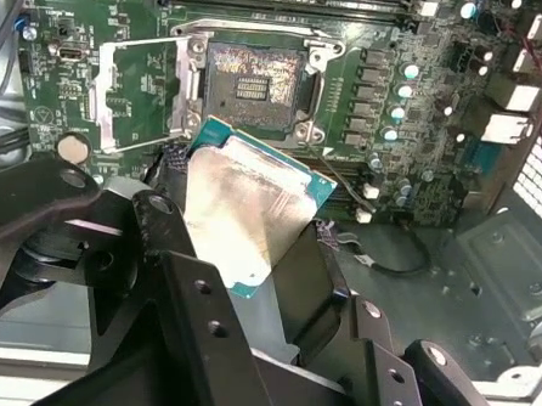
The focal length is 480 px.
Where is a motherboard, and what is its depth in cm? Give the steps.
Position in the image: (373, 63)
Endpoints: (24, 88), (541, 88)
Span in pixels = 541 − 24 = 517 px
Actual span ≈ 30.3 cm
Distance from the camera = focal length × actual span / span in pixels = 480 × 30.3 / 517 = 28.1 cm
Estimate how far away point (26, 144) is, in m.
0.334
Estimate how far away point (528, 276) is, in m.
0.252
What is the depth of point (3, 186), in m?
0.090
